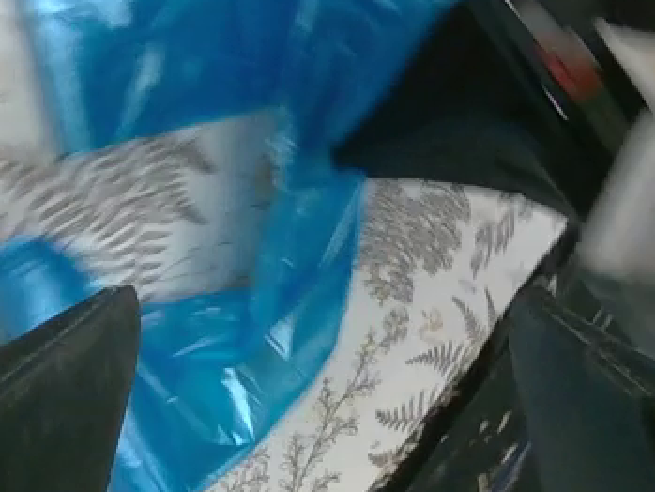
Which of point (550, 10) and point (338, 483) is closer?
point (550, 10)

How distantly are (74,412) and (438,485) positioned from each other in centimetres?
31.0

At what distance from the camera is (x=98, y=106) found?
23.2 cm

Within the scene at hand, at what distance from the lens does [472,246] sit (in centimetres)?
38.1

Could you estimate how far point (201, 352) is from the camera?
0.26 metres

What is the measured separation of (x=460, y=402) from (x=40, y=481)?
32.1 cm

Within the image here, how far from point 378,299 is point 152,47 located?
0.15 metres

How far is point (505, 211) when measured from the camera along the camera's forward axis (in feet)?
1.31

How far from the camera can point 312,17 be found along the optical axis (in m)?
0.28

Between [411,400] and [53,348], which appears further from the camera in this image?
[411,400]

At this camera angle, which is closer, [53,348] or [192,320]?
[53,348]

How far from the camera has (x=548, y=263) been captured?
442 mm

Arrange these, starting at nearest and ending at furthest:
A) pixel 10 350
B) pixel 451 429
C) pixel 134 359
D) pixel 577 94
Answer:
pixel 10 350 → pixel 134 359 → pixel 577 94 → pixel 451 429

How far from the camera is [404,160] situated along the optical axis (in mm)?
253

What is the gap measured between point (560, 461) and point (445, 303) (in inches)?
9.96

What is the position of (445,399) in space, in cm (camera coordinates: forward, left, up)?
(38.6, -6.2, -7.9)

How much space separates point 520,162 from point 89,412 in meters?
0.14

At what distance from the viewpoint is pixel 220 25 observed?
0.26 meters

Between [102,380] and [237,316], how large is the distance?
139 millimetres

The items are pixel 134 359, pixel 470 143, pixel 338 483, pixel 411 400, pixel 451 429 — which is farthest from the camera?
pixel 451 429

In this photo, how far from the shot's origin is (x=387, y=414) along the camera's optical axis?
34.9 cm

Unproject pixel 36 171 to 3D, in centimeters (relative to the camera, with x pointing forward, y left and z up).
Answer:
(22.2, 8.8, 2.3)

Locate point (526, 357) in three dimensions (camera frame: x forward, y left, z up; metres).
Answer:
(0.137, -0.037, -0.021)
